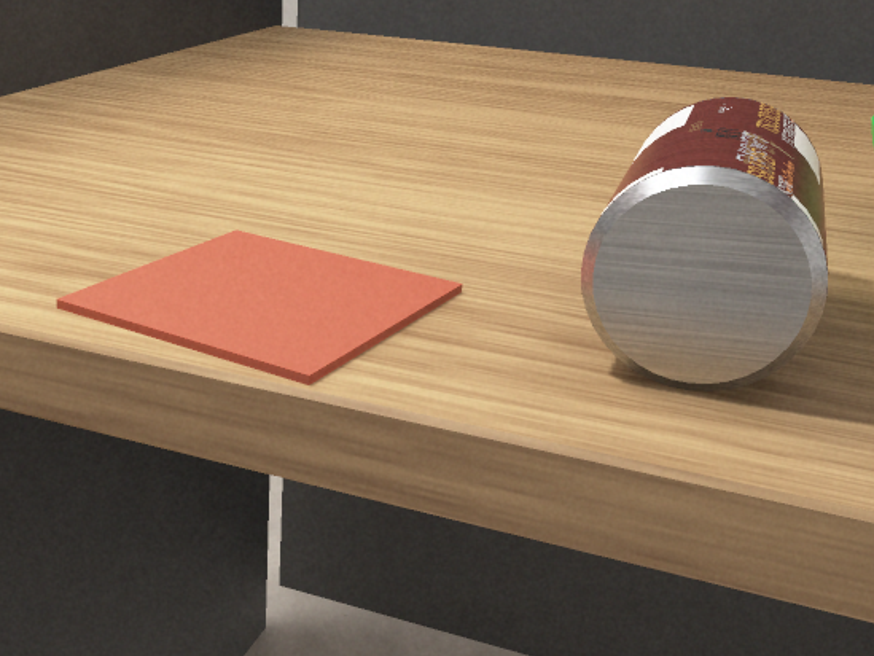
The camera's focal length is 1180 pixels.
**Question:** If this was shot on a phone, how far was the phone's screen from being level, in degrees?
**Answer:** 68

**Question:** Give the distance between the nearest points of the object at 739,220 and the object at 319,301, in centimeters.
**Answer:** 5.1

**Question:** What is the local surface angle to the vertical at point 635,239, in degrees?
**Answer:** 0

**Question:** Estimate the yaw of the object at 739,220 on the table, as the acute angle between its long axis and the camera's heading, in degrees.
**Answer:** 14

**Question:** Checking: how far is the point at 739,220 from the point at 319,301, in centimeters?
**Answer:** 13.5

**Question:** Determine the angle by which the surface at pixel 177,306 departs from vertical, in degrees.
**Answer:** 90

